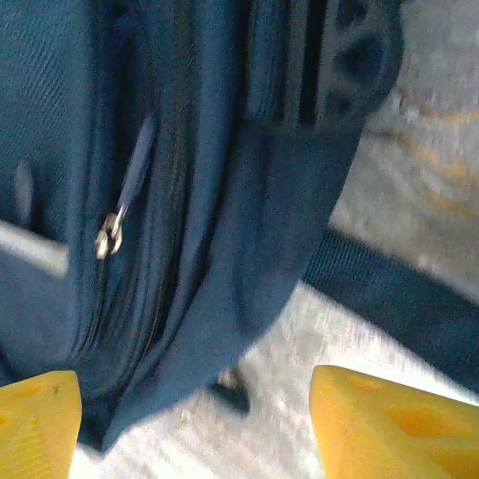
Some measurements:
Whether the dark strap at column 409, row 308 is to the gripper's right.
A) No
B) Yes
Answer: B)
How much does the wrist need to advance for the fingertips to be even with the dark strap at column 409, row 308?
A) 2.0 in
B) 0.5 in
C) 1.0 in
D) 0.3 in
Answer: C)
